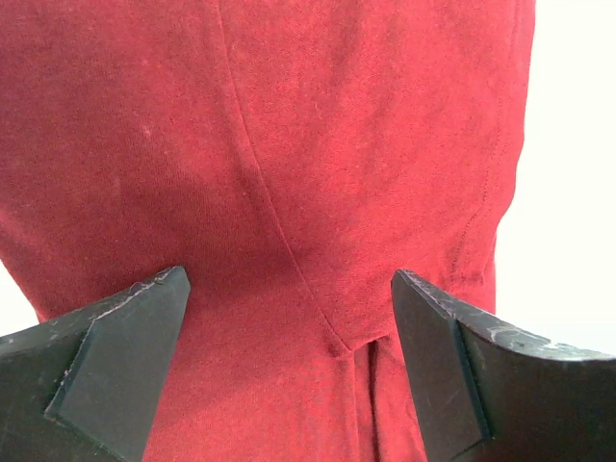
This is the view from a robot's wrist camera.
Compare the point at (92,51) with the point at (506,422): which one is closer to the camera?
the point at (506,422)
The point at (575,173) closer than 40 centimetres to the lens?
yes
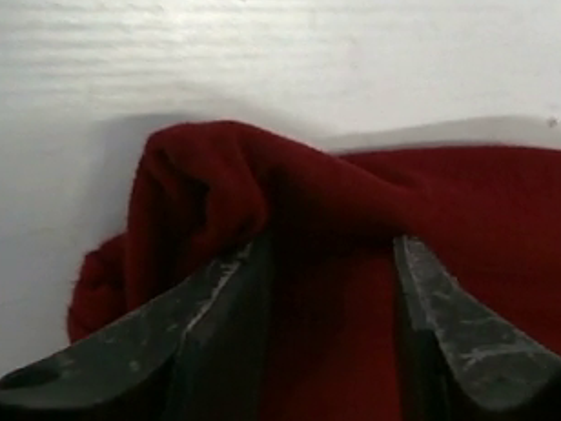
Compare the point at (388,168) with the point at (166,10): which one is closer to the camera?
the point at (166,10)
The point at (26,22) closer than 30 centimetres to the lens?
yes
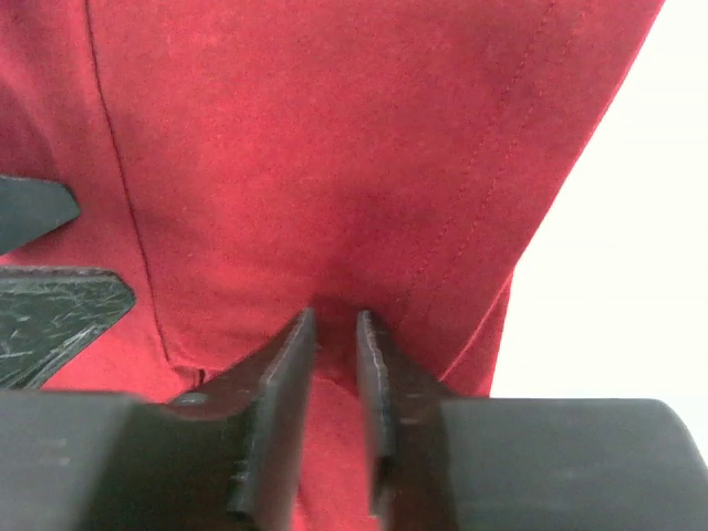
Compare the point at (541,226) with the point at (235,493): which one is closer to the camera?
the point at (235,493)
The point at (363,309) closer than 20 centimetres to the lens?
yes
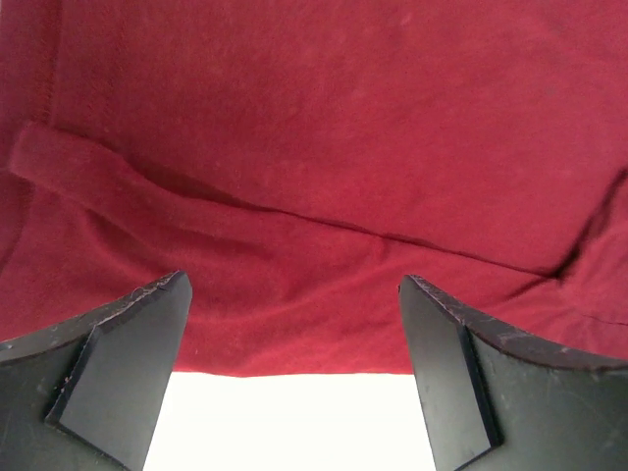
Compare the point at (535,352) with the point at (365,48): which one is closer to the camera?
the point at (535,352)
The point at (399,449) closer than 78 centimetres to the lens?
yes
